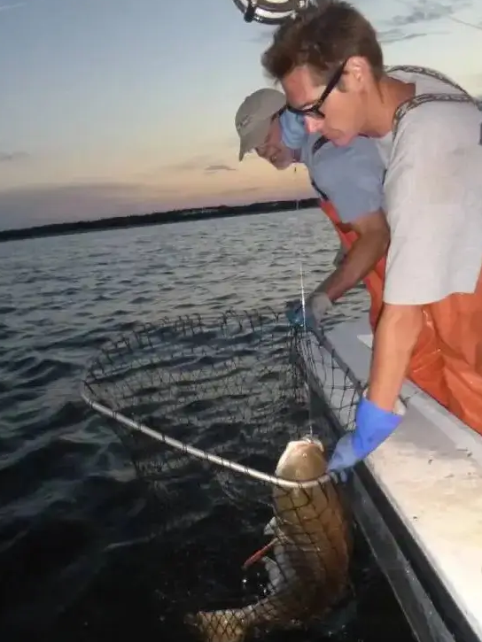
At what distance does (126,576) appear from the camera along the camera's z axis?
4.26m

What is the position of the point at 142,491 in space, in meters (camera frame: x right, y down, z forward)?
(-0.80, 1.37, 5.33)

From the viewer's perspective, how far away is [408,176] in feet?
7.56

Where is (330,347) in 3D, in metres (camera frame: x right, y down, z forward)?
(0.63, 0.19, 4.78)

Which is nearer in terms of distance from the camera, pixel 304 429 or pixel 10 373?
pixel 304 429

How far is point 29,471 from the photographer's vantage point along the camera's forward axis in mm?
5924

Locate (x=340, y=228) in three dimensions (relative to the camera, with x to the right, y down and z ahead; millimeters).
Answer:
(621, -579, 4214)

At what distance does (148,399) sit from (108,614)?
3.16 metres

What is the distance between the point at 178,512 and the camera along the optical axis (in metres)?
4.83

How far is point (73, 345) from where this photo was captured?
10.9 m

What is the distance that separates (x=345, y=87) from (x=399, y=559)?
1.98 meters

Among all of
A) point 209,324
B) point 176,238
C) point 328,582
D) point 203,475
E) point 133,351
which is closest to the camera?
point 328,582

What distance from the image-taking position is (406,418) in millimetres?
3504

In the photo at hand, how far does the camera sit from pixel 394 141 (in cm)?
243

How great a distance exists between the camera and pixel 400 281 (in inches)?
90.9

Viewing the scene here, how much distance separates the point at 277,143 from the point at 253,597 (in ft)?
9.26

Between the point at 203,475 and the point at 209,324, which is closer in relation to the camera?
the point at 203,475

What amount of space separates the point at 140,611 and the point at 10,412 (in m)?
4.31

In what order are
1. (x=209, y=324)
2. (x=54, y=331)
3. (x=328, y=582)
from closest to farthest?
(x=328, y=582)
(x=209, y=324)
(x=54, y=331)

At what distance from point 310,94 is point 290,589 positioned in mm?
2557

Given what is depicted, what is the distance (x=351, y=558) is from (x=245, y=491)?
1.25 m

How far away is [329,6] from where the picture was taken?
8.64ft

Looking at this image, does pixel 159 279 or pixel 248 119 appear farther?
pixel 159 279
